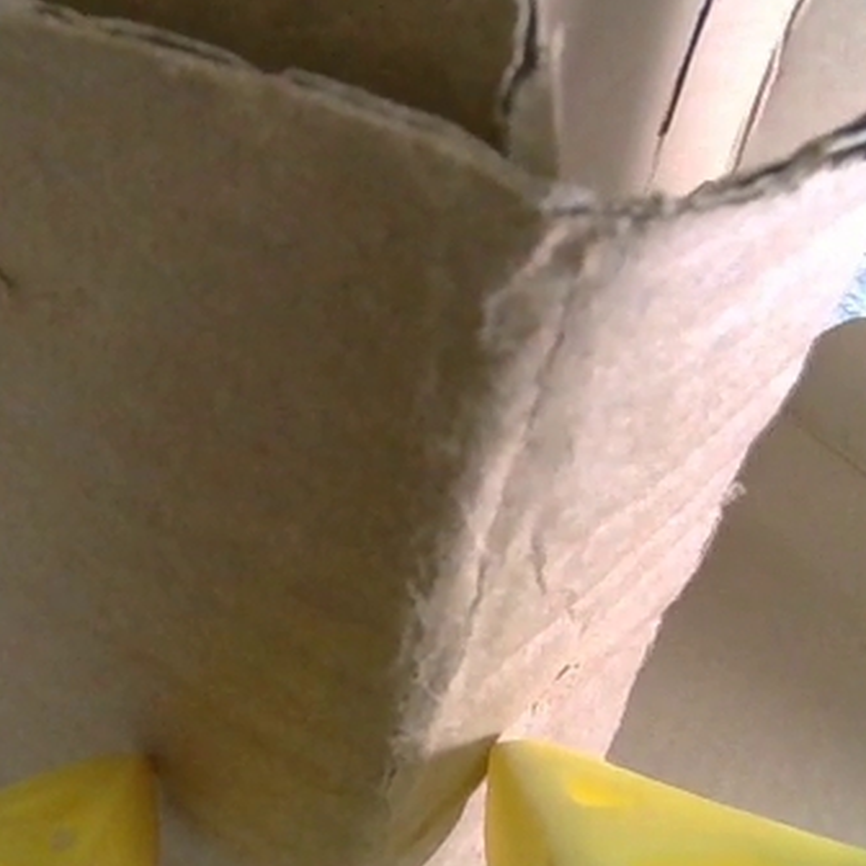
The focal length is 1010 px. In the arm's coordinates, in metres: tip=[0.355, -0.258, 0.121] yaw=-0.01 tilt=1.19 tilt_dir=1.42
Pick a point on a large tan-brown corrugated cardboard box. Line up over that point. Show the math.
Large tan-brown corrugated cardboard box: pixel (323, 434)
Spot straight below the gripper: (324, 796)
Offset right in the image ≈ -0.015 m
Offset up in the image ≈ 0.004 m
Image right, in the arm's axes = (cos(yaw), sin(yaw)) = (cos(-0.01), sin(-0.01)) = (1.000, -0.010)
Image up, in the arm's axes = (-sin(yaw), cos(yaw)) = (0.010, 1.000)
Move = offset right · image right + offset up · image up = -0.015 · (1.000, -0.010) + 0.004 · (0.010, 1.000) = (-0.015, 0.004) m
Target = tip + move = (0.355, -0.258) + (-0.015, 0.004) = (0.340, -0.254) m
Distance to move = √((-0.015)² + 0.004²) = 0.016 m
Lined up before moving (within 0.02 m)? 0.016 < 0.02, so yes
